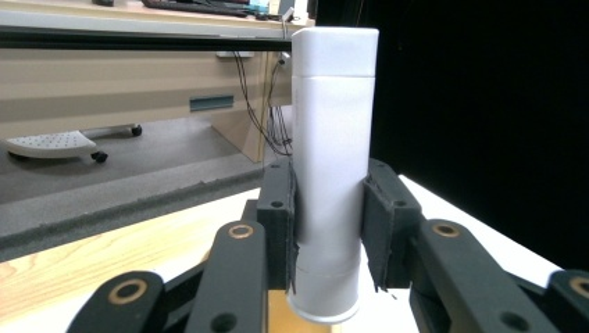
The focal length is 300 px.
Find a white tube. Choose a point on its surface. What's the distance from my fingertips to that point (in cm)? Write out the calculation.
Where the fingertips would meet: at (320, 186), depth ≈ 11.4 cm
White tube: at (334, 52), depth ≈ 7.9 cm
Ahead = object depth − fingertip depth = 7.9 − 11.4 = -3.5 cm
Right of the fingertips ≈ 0.1 cm
Down from the fingertips ≈ -3.8 cm
Distance = √(ahead² + right² + down²) = √((-3.5)² + 0.1² + (-3.8)²) = 5.2 cm
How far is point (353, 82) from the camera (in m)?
0.082
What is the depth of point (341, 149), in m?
0.087
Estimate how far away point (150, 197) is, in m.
1.327
